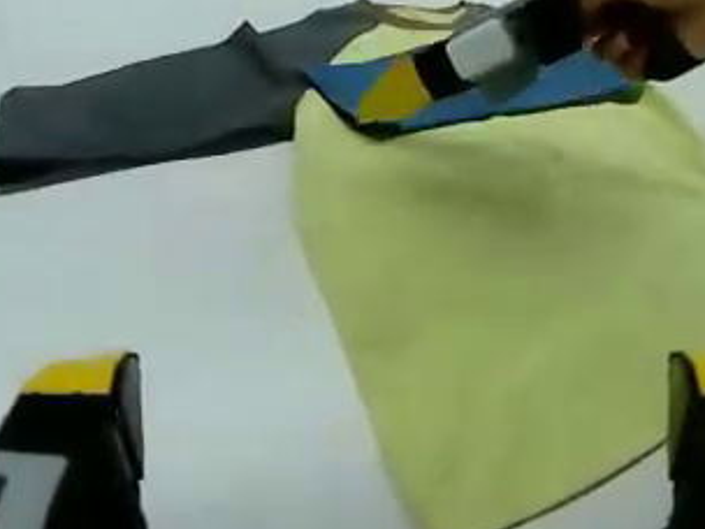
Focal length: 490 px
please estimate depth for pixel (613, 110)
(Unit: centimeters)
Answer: approximately 34.3cm
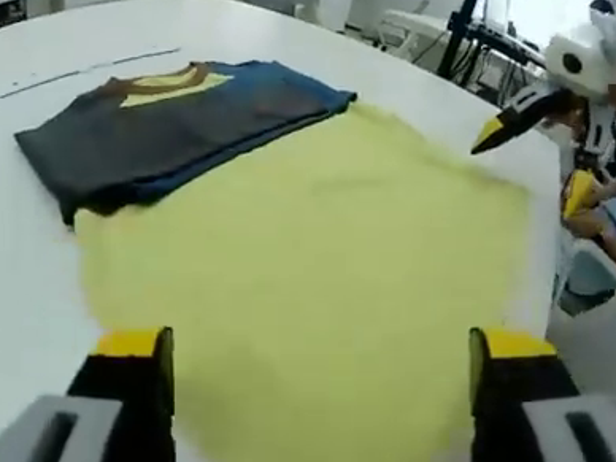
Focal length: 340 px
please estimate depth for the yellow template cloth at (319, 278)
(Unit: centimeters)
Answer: approximately 19.1cm
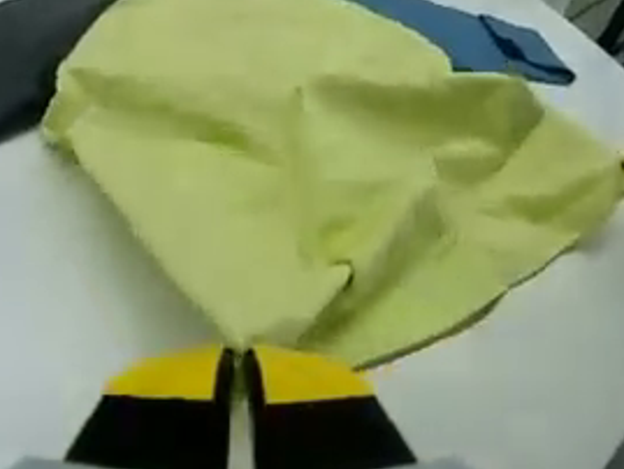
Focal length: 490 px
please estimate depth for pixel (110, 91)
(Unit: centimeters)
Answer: approximately 22.9cm
